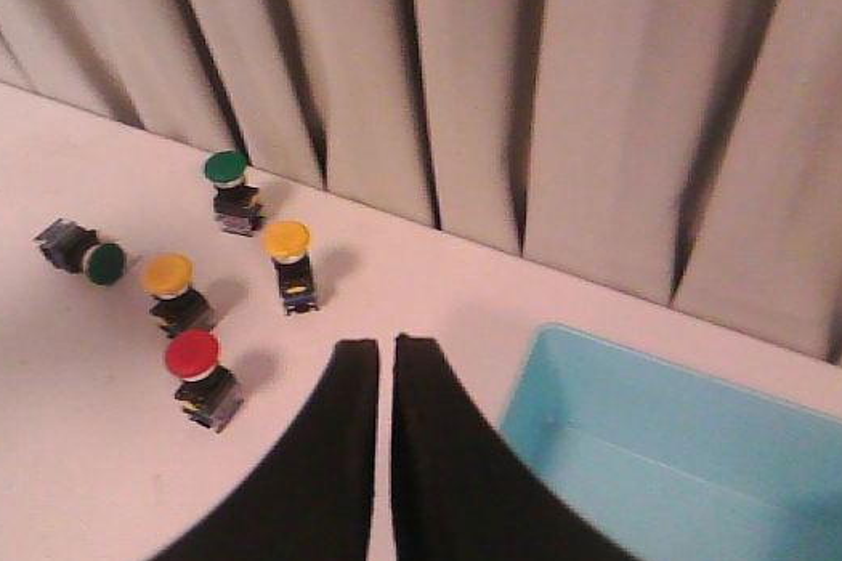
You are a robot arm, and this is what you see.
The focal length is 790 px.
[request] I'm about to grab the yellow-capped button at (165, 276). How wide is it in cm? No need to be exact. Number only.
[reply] 4
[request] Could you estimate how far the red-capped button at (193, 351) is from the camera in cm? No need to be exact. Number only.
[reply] 55
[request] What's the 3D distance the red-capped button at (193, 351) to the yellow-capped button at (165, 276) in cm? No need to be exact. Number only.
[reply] 8
